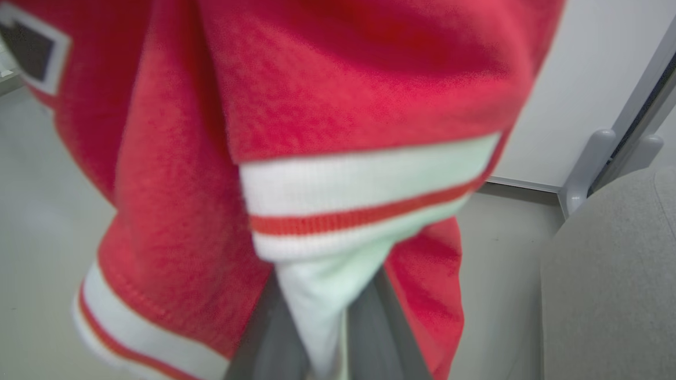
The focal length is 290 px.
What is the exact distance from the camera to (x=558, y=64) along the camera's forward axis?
494 millimetres

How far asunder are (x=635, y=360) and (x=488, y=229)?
1.527 feet

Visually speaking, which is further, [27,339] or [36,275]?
[36,275]

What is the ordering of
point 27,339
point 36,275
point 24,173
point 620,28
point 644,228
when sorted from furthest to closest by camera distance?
point 24,173, point 36,275, point 27,339, point 620,28, point 644,228

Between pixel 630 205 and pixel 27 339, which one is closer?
pixel 630 205

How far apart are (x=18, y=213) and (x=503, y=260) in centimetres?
141.8

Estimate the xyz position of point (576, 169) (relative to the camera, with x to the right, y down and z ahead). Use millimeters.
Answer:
(520, -44, 613)

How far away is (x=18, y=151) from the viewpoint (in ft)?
3.272

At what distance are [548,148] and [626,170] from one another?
0.509 feet

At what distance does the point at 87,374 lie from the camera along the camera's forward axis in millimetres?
509

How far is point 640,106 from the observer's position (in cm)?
49.3

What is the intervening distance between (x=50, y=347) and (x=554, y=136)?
44.72 inches

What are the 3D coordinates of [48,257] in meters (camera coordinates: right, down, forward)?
(-0.783, 0.185, 0.714)

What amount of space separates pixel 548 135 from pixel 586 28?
8.19 inches

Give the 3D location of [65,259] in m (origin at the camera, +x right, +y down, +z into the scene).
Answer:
(-0.722, 0.185, 0.706)

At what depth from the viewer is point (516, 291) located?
0.568 metres

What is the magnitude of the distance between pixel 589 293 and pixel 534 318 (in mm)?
255

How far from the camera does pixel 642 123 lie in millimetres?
513

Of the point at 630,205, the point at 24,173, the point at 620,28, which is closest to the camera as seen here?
the point at 630,205

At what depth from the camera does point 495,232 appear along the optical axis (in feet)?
2.205

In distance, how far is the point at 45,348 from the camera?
545mm

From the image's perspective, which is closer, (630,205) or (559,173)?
(630,205)

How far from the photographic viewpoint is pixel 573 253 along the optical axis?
0.384 m
